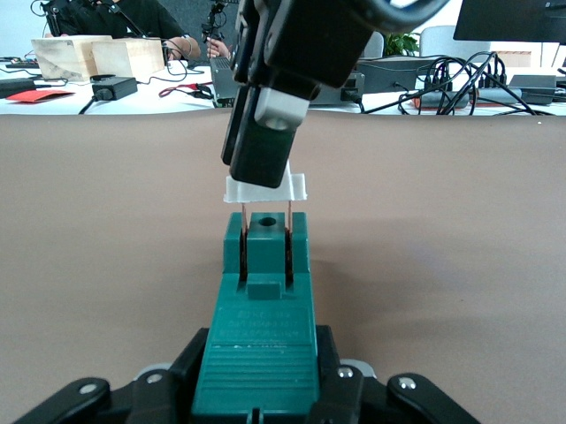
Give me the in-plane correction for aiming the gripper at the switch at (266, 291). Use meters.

Right: 0.002 m and up: 0.030 m.

